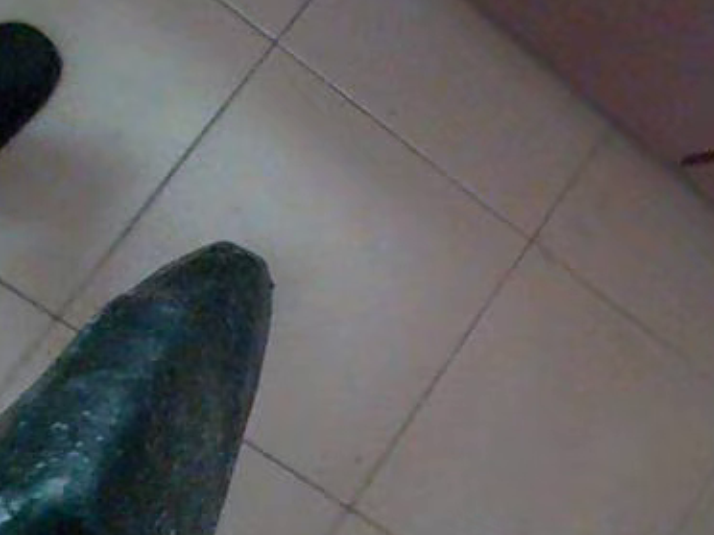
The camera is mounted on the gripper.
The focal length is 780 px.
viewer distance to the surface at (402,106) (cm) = 72.9
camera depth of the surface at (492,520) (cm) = 74.9
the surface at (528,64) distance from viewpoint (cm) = 74.6
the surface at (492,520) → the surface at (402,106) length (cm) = 41.0
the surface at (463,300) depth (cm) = 74.5
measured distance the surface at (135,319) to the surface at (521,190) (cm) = 70.6
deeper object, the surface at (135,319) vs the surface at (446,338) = surface at (446,338)
